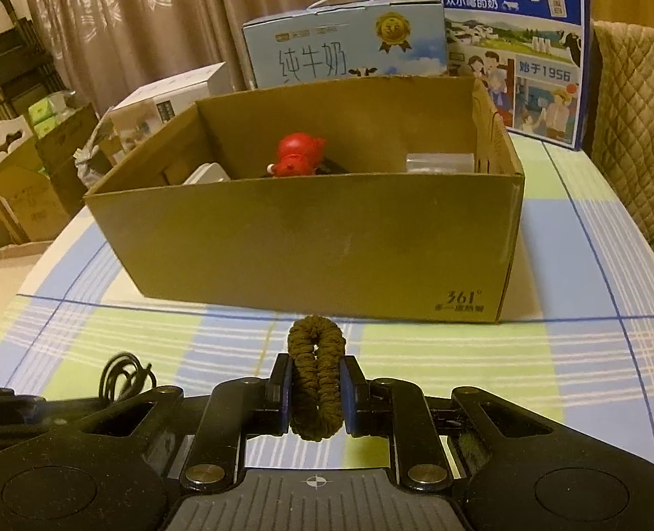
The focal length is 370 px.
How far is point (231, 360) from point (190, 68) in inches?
62.23

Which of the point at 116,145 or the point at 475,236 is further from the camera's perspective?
the point at 116,145

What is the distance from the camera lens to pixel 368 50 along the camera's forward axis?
0.481 meters

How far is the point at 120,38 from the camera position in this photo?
4.411 feet

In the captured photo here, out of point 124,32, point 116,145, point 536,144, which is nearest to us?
point 536,144

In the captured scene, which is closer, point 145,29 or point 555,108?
point 555,108

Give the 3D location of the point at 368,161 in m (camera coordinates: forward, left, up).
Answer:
(0.455, -0.052, 0.129)

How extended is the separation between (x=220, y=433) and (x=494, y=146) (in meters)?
0.288

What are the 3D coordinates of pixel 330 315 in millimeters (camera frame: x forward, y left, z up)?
(326, -3, -43)

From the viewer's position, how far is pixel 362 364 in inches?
11.28

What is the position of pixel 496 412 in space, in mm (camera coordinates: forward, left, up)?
(76, -39, -33)

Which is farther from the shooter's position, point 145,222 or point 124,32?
point 124,32

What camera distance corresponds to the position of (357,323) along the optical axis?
318 millimetres

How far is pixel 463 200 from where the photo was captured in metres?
0.213

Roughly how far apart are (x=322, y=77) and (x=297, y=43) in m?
0.065

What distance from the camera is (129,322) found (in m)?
0.361

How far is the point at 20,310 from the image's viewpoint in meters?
0.406

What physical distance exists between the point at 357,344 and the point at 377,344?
1.6 cm

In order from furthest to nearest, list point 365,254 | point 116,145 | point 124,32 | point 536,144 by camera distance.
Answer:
point 124,32
point 116,145
point 536,144
point 365,254

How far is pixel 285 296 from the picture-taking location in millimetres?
321

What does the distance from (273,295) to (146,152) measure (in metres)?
0.216

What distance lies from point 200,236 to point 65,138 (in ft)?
3.991

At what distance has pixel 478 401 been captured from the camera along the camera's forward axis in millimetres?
80
